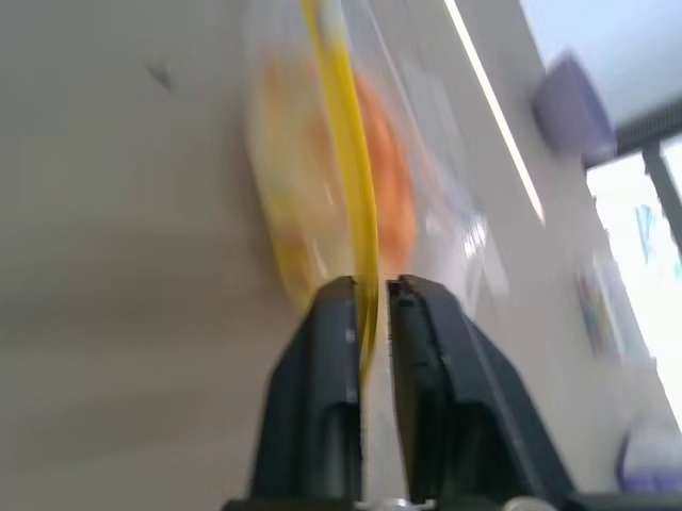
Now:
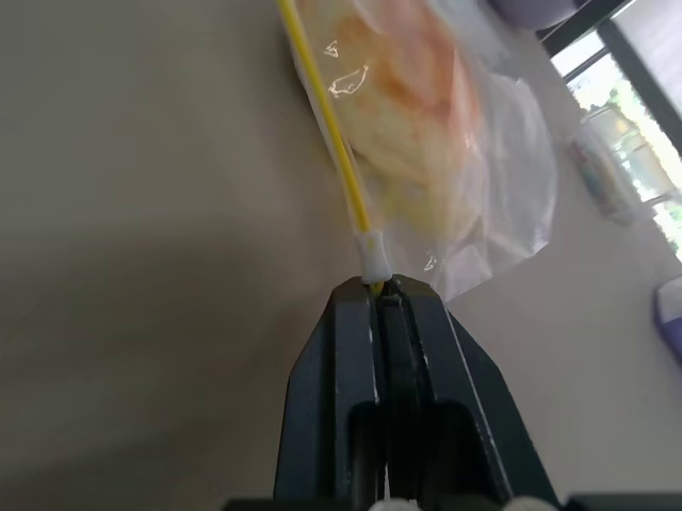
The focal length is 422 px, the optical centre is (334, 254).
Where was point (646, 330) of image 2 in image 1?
[604, 477]
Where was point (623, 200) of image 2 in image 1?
[616, 341]
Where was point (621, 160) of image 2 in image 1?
[624, 304]
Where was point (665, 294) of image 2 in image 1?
[636, 442]
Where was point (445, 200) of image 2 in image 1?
hidden
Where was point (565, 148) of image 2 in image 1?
[574, 279]
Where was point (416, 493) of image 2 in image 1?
on the gripper
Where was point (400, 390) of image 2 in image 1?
on the gripper
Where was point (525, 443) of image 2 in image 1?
on the gripper
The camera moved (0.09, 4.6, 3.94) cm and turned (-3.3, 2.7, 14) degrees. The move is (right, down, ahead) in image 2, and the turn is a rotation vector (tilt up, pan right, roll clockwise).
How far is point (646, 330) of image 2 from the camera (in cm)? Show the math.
Same point in image 1: (604, 477)
Lens distortion: small
Corrected for the turn = (604, 477) rotated by (3.3, -2.7, -14) degrees = (611, 376)
Parallax in y = 376 - 330 = 46 px
Pixels from centre = 376 - 254 = 122 px
Depth = (focal length * move down - pixels from centre * move ahead) / parallax = (422 * 4.6 - 122 * 3.94) / 46 = (1941.2 - 480.68) / 46 = 1460.52 / 46 = 31.8 cm
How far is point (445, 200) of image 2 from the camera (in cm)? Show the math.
Same point in image 1: hidden, so can't triangulate
Depth by eye ~ 13.2 cm
